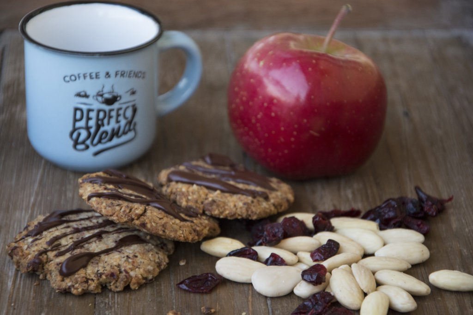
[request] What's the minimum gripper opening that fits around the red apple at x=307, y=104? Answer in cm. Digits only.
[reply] 7.6
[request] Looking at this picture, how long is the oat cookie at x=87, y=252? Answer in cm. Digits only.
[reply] 6.5
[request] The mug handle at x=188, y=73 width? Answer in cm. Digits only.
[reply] 2.4
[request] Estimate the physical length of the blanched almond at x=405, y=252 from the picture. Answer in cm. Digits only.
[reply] 2.3
